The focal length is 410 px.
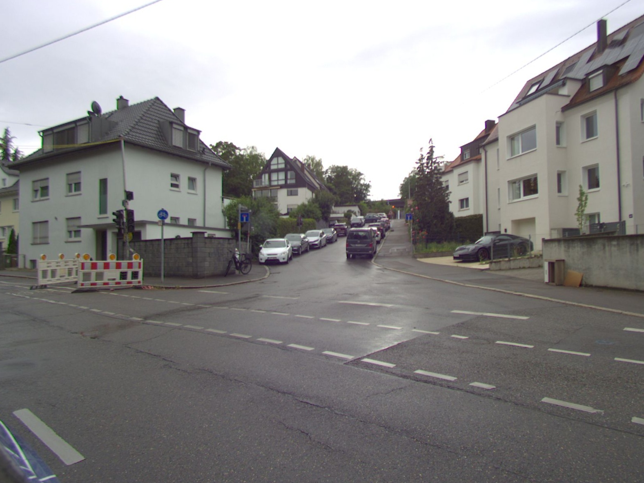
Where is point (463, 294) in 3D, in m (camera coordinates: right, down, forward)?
(3.89, 1.41, 11.02)

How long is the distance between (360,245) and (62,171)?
20.7 m

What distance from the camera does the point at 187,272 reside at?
704 inches

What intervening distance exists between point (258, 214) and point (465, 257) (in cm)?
1431

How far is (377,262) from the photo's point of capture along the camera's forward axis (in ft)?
83.6

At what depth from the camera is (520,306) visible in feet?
28.5

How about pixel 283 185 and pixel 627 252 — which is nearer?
pixel 627 252

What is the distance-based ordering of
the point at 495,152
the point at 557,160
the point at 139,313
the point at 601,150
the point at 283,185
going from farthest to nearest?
the point at 283,185 > the point at 495,152 > the point at 557,160 > the point at 601,150 > the point at 139,313

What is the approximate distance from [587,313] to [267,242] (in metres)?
20.4

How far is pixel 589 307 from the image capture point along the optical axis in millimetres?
8233

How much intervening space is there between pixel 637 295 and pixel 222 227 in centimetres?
2660

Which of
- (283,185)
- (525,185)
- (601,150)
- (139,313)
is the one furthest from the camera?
(283,185)

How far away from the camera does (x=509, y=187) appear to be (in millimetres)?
27876

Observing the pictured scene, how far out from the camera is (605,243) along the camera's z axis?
1157 cm

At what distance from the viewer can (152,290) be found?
15.5 meters

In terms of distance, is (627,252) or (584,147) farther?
(584,147)

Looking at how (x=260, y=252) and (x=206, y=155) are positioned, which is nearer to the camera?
(x=260, y=252)

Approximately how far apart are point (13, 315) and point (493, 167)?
102 ft

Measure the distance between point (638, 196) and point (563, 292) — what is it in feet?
48.7

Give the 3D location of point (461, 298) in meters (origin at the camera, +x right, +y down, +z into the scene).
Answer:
(3.58, 1.42, 10.30)

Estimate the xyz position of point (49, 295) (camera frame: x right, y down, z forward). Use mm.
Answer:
(-9105, 1759, 13991)

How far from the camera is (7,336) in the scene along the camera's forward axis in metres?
7.46

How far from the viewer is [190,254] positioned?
17655 millimetres
